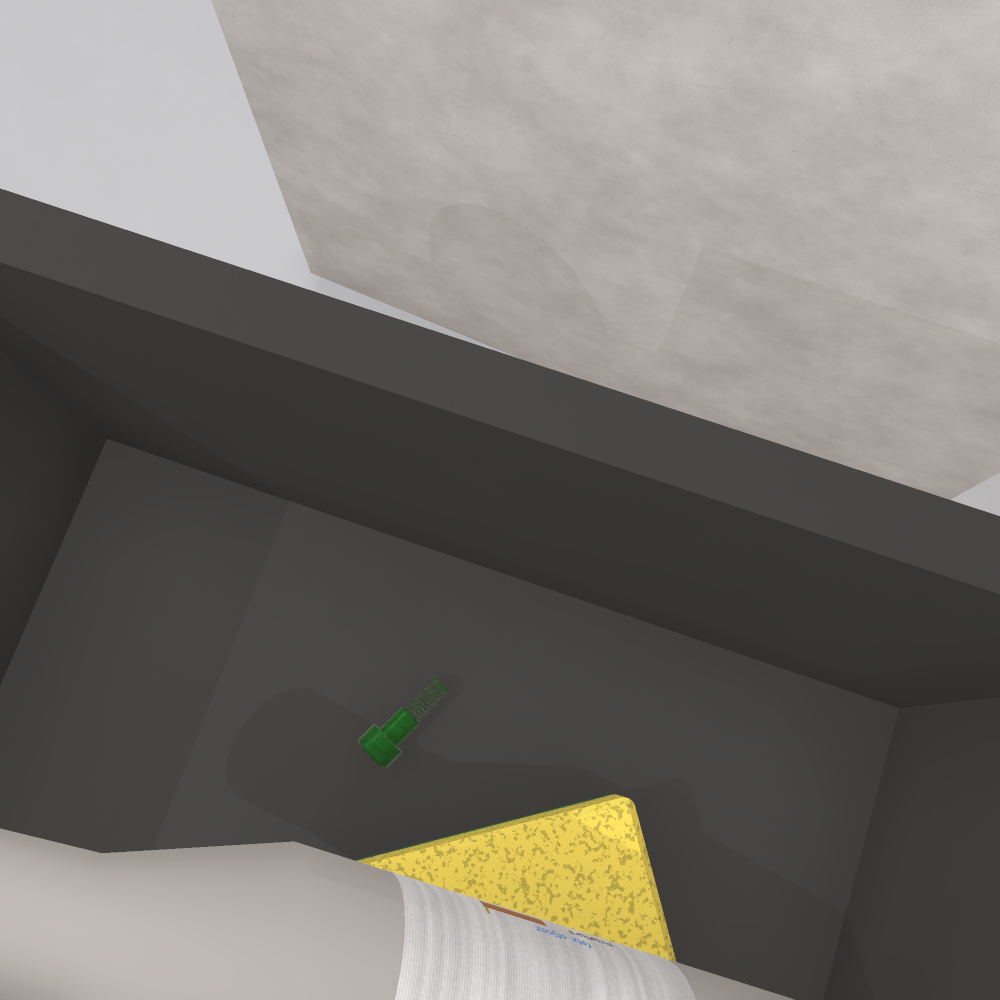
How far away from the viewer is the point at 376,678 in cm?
36.5

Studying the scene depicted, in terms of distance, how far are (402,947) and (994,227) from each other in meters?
0.561

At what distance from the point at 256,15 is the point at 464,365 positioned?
0.639 meters

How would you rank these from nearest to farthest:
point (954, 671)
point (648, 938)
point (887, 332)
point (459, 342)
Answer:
point (459, 342) < point (954, 671) < point (648, 938) < point (887, 332)

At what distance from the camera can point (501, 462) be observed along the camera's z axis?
9.21 inches

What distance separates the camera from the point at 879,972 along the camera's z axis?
311mm

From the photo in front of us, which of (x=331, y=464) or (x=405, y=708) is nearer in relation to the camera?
(x=331, y=464)

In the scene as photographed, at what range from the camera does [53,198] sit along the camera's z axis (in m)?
1.211

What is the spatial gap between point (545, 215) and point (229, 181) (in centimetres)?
50.0

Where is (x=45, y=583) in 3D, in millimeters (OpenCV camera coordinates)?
(-147, 27, 370)

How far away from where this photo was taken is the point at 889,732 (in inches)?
14.30

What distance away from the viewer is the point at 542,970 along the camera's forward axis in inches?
9.89

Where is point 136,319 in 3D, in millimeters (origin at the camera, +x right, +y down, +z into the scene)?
(-71, -35, 222)

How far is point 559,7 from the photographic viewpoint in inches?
24.44

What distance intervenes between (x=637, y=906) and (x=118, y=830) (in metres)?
0.160

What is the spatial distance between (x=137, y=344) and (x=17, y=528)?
12.5 centimetres

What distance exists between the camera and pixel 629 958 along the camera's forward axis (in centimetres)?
27.1

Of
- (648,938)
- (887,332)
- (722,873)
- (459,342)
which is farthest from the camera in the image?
(887,332)

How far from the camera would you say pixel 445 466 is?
0.254 m

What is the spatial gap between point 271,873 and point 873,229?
1.920 ft

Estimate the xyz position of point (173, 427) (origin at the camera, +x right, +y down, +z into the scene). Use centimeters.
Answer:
(-9.1, -2.0, 32.0)

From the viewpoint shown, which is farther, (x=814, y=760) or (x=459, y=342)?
(x=814, y=760)

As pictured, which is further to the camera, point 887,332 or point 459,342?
point 887,332
